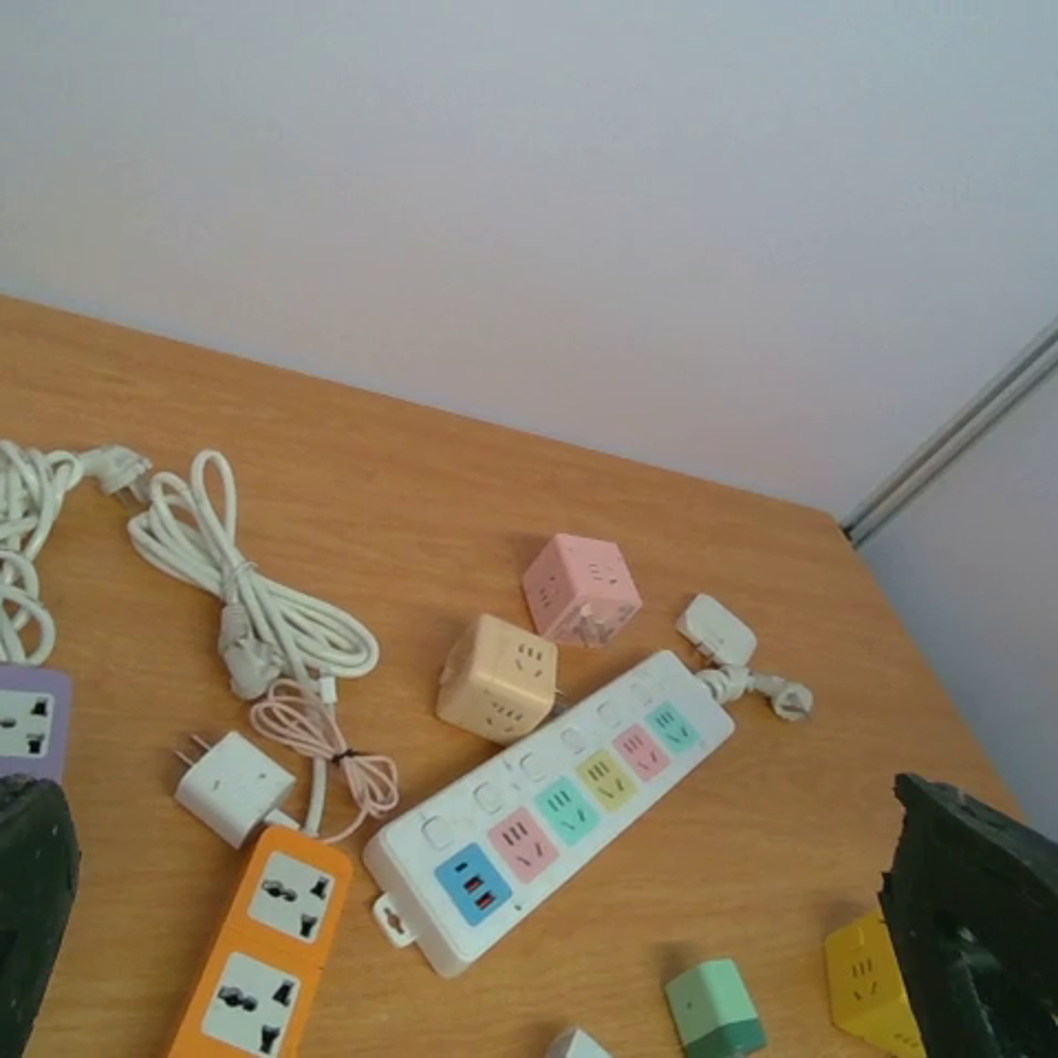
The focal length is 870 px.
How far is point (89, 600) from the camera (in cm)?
49.0
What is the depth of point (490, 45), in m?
0.569
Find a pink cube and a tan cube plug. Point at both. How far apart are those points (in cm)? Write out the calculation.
Pink cube: at (580, 594), depth ~ 60.6 cm
Tan cube plug: at (499, 673), depth ~ 51.8 cm
Difference across the image ~ 7.2 cm
Depth difference = 60.6 - 51.8 = 8.8 cm
Total distance = sqrt(difference across the image**2 + depth difference**2) = sqrt(7.2**2 + 8.8**2) = 11.4 cm
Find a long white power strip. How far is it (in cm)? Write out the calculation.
Location: (463, 865)
Edges: (498, 754), (588, 860)
Apparent size = sqrt((588 - 498)**2 + (860 - 754)**2) = 139 px
True size ~ 7.7 cm
Depth = focal length * true size / apparent size = 870 * 7.7 / 139 = 48.2 cm
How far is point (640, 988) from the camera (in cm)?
48.1
